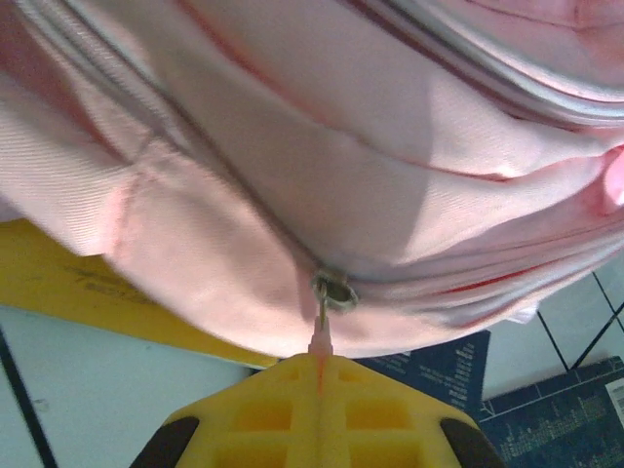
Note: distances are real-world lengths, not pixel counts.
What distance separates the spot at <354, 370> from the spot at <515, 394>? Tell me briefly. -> My estimate is 21.9 centimeters.
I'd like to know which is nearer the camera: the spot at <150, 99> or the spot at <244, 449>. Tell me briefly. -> That would be the spot at <244, 449>.
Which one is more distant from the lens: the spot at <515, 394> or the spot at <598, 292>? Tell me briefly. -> That's the spot at <598, 292>.
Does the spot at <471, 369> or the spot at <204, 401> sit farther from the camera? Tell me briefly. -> I'd go with the spot at <471, 369>.
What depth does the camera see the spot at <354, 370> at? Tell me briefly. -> 8.1 centimeters from the camera.
